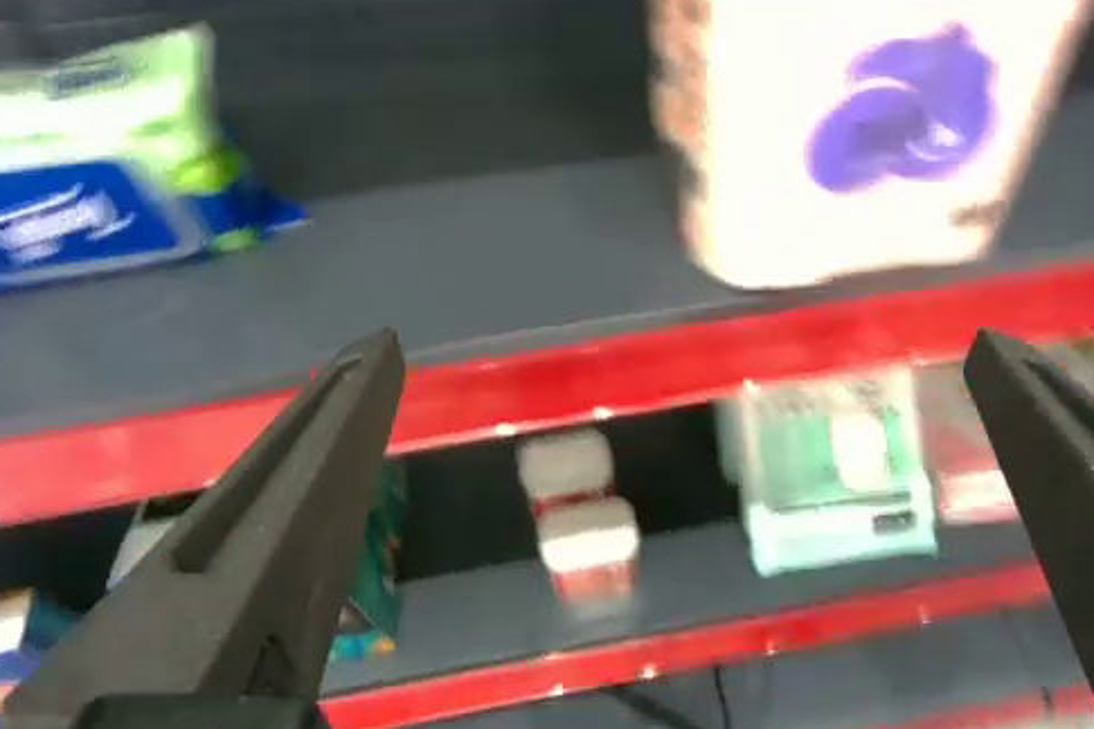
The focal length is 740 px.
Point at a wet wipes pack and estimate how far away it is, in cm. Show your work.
Pixel: (70, 158)
Endpoints: (74, 59), (113, 271)
Apparent size = sqrt((113 - 74)**2 + (271 - 59)**2) = 216 px
Real size ~ 9.9 cm
Distance = focal length * real size / apparent size = 740 * 9.9 / 216 = 33.9 cm
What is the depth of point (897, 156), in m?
0.297
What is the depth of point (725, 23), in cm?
24.9
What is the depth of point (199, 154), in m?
0.340
